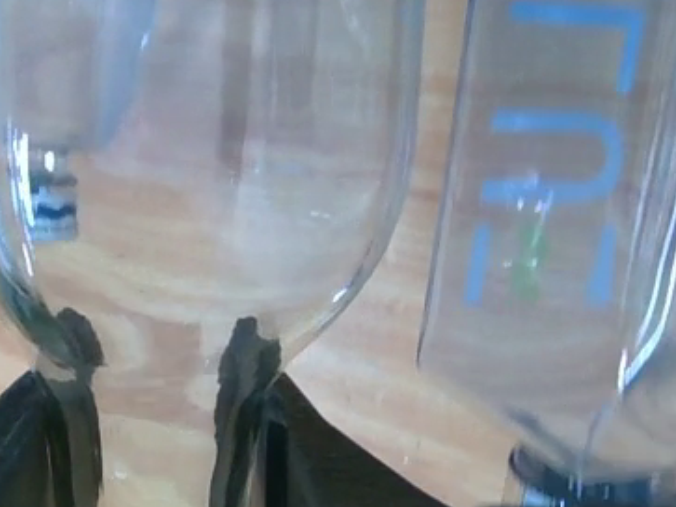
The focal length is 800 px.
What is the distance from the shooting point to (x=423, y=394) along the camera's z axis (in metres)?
0.26

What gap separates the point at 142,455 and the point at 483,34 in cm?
11.2

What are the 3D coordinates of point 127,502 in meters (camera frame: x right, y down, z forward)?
(-0.032, 0.038, 0.118)

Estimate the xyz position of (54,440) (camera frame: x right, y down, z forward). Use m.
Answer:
(-0.043, 0.028, 0.115)

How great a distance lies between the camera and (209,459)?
0.12 meters

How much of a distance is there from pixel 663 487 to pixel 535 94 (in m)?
0.08

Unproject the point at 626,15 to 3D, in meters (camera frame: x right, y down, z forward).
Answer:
(0.055, -0.046, 0.169)

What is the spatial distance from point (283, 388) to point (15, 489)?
4.4cm

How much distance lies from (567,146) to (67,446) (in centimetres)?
11.6

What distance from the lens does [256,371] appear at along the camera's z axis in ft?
0.42

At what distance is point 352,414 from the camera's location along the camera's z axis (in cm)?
26.7

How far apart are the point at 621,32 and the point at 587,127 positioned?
0.062 ft

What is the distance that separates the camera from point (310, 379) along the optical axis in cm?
26.9

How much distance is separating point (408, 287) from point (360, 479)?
6.62 inches

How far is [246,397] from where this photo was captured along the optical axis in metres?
0.12

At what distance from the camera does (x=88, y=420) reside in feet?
0.39

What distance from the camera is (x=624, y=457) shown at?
168mm

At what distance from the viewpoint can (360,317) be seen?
0.855ft
